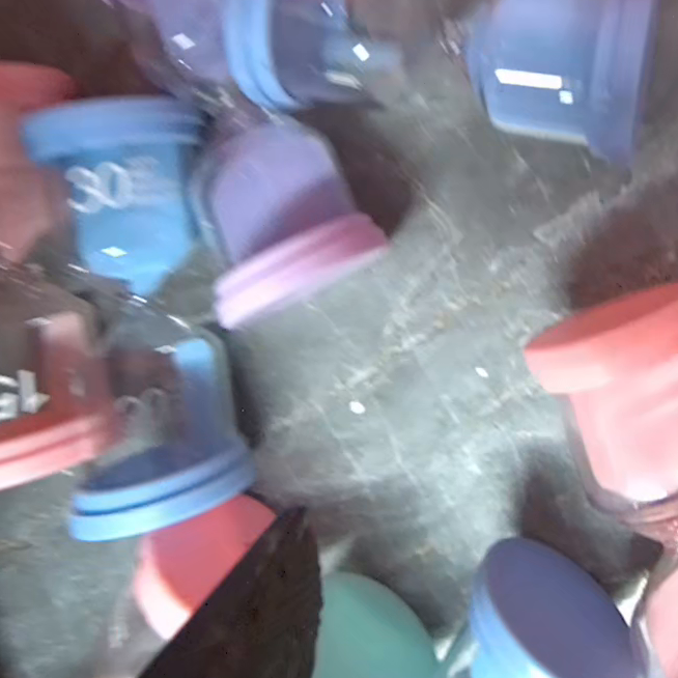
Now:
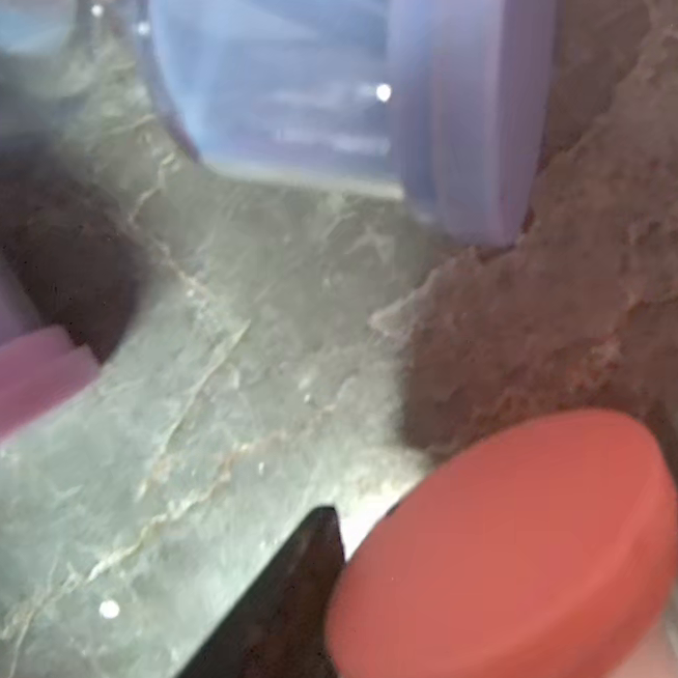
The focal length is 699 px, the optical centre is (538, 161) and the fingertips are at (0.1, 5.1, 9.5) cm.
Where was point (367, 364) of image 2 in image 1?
[530, 259]
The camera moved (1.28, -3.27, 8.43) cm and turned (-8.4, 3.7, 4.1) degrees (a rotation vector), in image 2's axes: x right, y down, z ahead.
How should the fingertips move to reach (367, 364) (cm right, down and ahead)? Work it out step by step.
Same point in image 1: (530, 259)
Lens distortion: small
With the camera's turn undone = (530, 259) rotated by (8.4, -3.7, -4.1) degrees = (488, 158)
Shift in y = 158 - 364 = -206 px
Pixels from centre = 158 - 161 = -3 px
Depth = (focal length × move down - pixels from centre × move ahead) / shift = (699 × (-3.27) - (-3) × 8.43) / (-206) = (-2285.73 - (-25.29)) / (-206) = -2260.44 / (-206) = 11.0 cm
Right of the camera ≈ -2.7 cm
Down from the camera ≈ 3.0 cm
From the fingertips = (right, down, depth) - fingertips = (-2.7, 3.0, 11.0) - (0.1, 5.1, 9.5) = (-2.8, -2.1, 1.5) cm
Between the fingers? no
